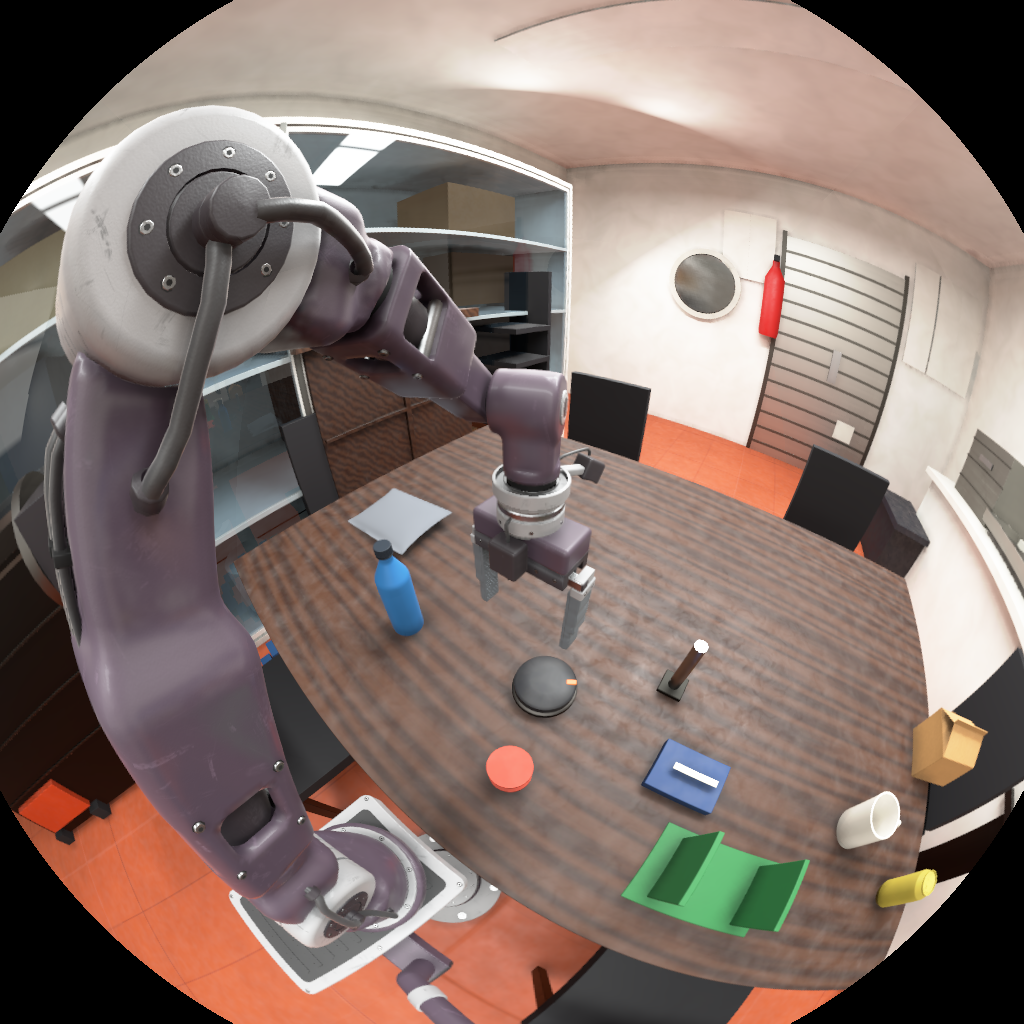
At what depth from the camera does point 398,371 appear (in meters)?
0.155

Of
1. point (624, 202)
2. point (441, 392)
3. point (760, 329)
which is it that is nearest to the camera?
point (441, 392)

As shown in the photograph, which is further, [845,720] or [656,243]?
[656,243]

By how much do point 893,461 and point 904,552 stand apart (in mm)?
1640

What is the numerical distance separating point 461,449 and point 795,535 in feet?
4.098

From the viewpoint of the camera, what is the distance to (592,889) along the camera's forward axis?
0.275 m

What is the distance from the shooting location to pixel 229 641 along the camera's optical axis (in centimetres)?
7.3

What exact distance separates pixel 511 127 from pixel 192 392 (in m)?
3.872

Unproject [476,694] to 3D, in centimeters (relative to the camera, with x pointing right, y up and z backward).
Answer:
(-6.3, -32.1, -56.0)

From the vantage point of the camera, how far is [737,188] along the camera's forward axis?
1919 mm

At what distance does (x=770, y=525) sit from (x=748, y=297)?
319.8 cm

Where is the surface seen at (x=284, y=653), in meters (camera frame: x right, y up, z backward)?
(-0.482, -0.300, -0.594)

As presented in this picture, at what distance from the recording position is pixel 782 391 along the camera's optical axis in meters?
2.789

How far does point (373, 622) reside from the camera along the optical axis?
2.236 feet

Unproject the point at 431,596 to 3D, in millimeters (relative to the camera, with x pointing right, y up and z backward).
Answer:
(-178, -186, -746)

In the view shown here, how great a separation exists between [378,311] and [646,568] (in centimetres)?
81.8

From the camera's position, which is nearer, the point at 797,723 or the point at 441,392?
the point at 441,392

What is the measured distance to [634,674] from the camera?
0.581m

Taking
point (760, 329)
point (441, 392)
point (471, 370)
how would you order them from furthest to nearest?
1. point (760, 329)
2. point (471, 370)
3. point (441, 392)

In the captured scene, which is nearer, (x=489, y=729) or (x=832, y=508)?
(x=489, y=729)

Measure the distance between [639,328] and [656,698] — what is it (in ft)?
13.387

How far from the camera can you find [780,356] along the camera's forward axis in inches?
103.57

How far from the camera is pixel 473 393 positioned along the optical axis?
23.7 cm
